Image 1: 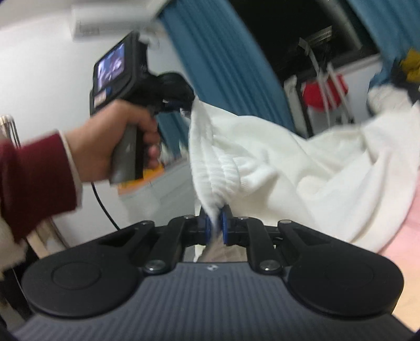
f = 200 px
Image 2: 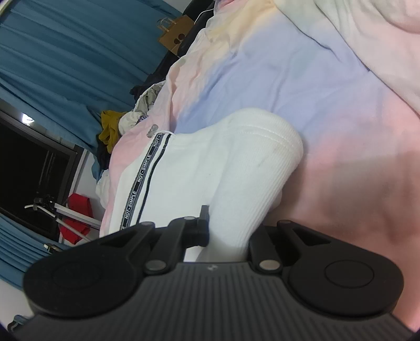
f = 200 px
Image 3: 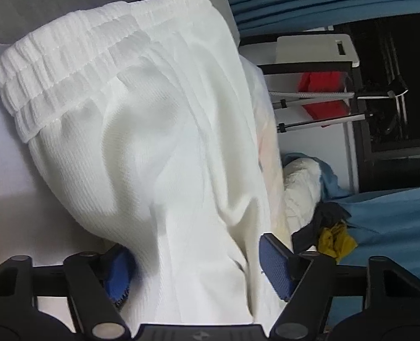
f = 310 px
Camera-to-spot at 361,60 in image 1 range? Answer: 1.09 m
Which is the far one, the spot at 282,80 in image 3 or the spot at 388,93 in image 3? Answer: the spot at 282,80 in image 3
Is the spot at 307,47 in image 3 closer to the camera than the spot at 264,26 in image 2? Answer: no
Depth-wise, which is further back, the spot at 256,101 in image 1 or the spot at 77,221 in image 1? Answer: the spot at 256,101 in image 1
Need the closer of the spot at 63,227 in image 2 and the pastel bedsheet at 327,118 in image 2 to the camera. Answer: the pastel bedsheet at 327,118 in image 2
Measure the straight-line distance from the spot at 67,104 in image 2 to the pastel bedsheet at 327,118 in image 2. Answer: 1.63 m
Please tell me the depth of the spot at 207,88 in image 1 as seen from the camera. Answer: 2.07 m
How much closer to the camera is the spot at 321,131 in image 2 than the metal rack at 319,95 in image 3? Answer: 1.31 m
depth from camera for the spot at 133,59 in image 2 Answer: 1.37 m
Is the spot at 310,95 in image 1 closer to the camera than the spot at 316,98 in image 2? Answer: no
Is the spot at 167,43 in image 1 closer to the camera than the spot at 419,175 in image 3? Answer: no
